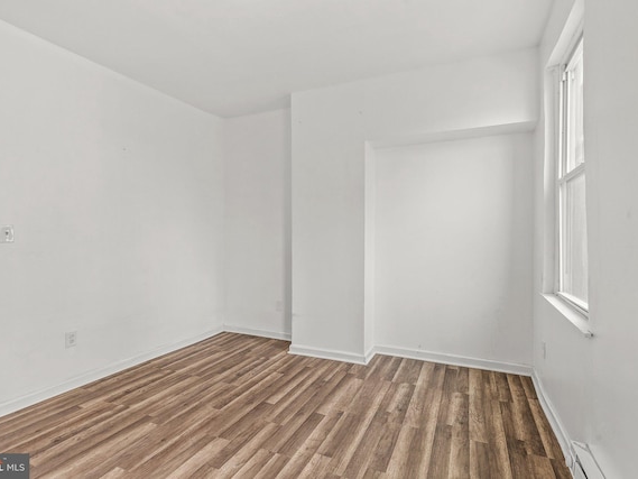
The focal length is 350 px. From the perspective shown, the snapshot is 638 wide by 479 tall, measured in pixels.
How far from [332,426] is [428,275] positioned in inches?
70.5

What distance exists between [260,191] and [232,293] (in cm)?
136

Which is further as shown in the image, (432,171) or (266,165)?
(266,165)

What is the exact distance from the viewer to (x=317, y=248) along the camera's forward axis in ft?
12.0

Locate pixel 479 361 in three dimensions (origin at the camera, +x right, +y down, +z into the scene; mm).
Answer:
(1481, 1131, 3323)

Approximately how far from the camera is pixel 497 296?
3.27 m

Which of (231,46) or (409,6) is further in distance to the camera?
(231,46)

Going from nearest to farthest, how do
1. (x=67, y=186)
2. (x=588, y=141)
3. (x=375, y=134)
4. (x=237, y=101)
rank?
(x=588, y=141)
(x=67, y=186)
(x=375, y=134)
(x=237, y=101)

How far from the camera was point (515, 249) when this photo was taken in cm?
320

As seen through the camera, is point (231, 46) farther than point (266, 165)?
No

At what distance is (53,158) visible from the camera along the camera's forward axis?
2710 mm

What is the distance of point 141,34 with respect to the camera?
2605 millimetres

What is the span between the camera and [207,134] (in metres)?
4.31

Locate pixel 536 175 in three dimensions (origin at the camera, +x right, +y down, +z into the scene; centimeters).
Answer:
(177, -52, 294)

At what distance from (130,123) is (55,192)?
100 centimetres

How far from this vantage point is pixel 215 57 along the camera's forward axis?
9.84 feet

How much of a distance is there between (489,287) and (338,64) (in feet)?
7.97

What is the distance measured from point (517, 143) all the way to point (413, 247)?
1.29 m

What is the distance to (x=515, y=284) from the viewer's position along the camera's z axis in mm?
3208

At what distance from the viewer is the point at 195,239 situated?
4.13 m

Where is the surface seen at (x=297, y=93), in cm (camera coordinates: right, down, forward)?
(-23, -153, 372)

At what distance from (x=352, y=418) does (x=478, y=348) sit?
1585mm

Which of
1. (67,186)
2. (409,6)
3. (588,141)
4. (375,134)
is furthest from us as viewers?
(375,134)
